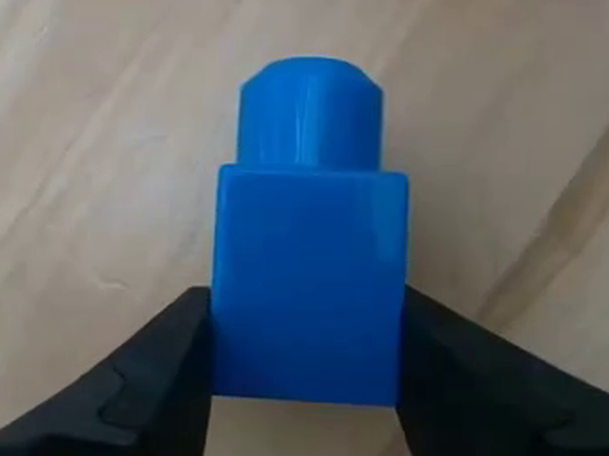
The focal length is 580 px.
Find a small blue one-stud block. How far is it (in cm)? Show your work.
Pixel: (311, 226)
Opposite edges: (301, 400), (322, 58)
Apparent size = √((322 − 301)² + (400 − 58)²) = 343 px
Physical size ≈ 5.5 cm
Depth = focal length × physical size ÷ apparent size = 580 × 5.5 ÷ 343 = 9.3 cm
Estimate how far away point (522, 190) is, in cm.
12.2
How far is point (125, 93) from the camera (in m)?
0.125
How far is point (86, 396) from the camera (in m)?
0.065
